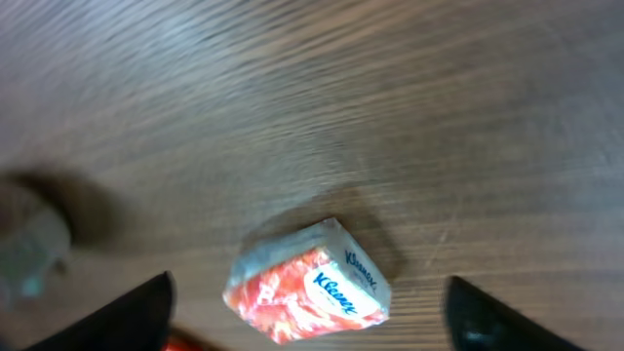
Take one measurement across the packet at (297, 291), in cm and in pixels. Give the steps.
Physical span ≈ 7.3 cm
Opposite edges: (238, 314), (373, 264)
Span in the image = √((373 − 238)² + (314 − 264)²) = 144 px
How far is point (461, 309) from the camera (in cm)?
8.3
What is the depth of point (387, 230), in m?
0.150
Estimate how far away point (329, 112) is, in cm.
12.6
